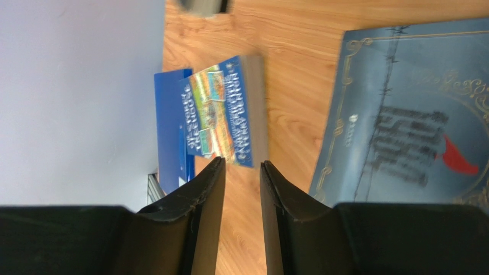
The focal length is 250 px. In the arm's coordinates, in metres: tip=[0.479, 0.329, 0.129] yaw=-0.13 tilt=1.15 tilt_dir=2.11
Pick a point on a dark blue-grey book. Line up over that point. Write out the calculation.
Dark blue-grey book: at (413, 114)
Where the gripper would land: (329, 151)
Gap right in the picture: about 0.059 m
Gap up in the picture: about 0.030 m
Picture right, in the arm's axes = (cos(yaw), sin(yaw)) = (cos(-0.13), sin(-0.13)) = (0.992, -0.130)
Picture up, in the arm's axes = (-sin(yaw), cos(yaw)) = (0.130, 0.992)
Move = gap right * picture right + gap up * picture up = 0.059 * (0.992, -0.130) + 0.030 * (0.130, 0.992) = (0.062, 0.022) m
Goal = tip + move = (0.479, 0.329) + (0.062, 0.022) = (0.541, 0.351) m
Length of the move = sqrt(0.062^2 + 0.022^2) = 0.066 m
Lined up before moving (within 0.02 m)? 0.066 >= 0.02, so no
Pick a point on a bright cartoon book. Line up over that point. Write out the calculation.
Bright cartoon book: at (221, 117)
Where the gripper would land: (329, 151)
Gap right in the picture: about -0.168 m
Gap up in the picture: about 0.028 m
Picture right, in the arm's axes = (cos(yaw), sin(yaw)) = (cos(-0.13), sin(-0.13)) = (0.992, -0.130)
Picture up, in the arm's axes = (-sin(yaw), cos(yaw)) = (0.130, 0.992)
Move = gap right * picture right + gap up * picture up = -0.168 * (0.992, -0.130) + 0.028 * (0.130, 0.992) = (-0.163, 0.050) m
Goal = tip + move = (0.479, 0.329) + (-0.163, 0.050) = (0.316, 0.379) m
Length of the move = sqrt((-0.163)^2 + 0.050^2) = 0.170 m
Lined up before moving (within 0.02 m)? 0.170 >= 0.02, so no
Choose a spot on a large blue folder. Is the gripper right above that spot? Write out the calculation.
Large blue folder: at (171, 126)
Where the gripper would land: (329, 151)
Gap right in the picture: about -0.421 m
Gap up in the picture: about 0.009 m
Picture right, in the arm's axes = (cos(yaw), sin(yaw)) = (cos(-0.13), sin(-0.13)) = (0.992, -0.130)
Picture up, in the arm's axes = (-sin(yaw), cos(yaw)) = (0.130, 0.992)
Move = gap right * picture right + gap up * picture up = -0.421 * (0.992, -0.130) + 0.009 * (0.130, 0.992) = (-0.416, 0.064) m
Goal = tip + move = (0.479, 0.329) + (-0.416, 0.064) = (0.063, 0.393) m
Length of the move = sqrt((-0.416)^2 + 0.064^2) = 0.421 m
Lined up (within 0.02 m)? 0.421 >= 0.02, so no
